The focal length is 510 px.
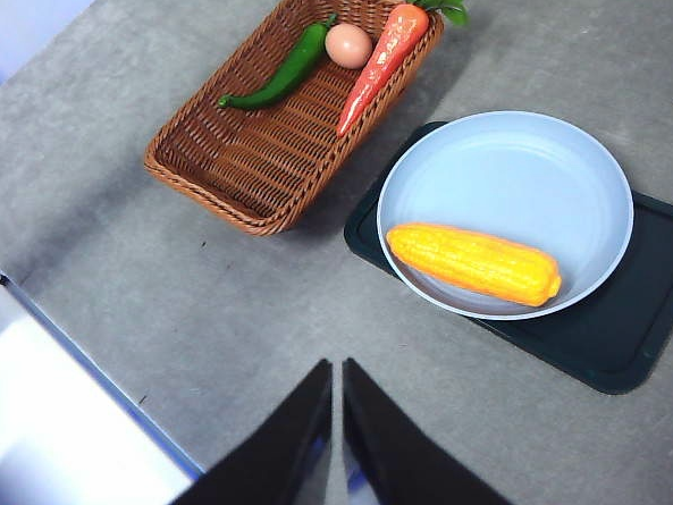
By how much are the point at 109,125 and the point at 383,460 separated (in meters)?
0.671

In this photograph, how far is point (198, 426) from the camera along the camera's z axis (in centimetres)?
43.2

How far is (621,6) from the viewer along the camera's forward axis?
531mm

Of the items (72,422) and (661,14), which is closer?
(72,422)

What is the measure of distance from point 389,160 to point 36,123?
49.4 centimetres

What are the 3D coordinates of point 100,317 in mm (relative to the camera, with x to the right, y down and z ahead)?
(-235, 64, 511)

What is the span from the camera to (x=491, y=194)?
1.498ft

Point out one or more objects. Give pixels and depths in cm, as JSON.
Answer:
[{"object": "basket", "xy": [207, 188], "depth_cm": 47.3}, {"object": "plate", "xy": [553, 162], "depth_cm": 45.1}]

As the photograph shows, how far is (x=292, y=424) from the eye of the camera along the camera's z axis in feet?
0.286

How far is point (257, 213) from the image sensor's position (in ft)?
1.657

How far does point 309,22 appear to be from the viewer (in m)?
0.588

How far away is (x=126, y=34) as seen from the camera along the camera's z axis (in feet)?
2.405

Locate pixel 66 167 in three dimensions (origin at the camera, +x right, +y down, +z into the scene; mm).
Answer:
(-332, -105, 630)

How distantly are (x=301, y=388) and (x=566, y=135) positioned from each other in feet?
1.363

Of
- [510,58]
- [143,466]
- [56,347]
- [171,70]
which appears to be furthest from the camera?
[171,70]

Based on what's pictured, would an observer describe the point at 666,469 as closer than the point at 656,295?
Yes

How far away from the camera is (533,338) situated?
39.1 cm

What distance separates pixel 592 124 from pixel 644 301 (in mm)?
178
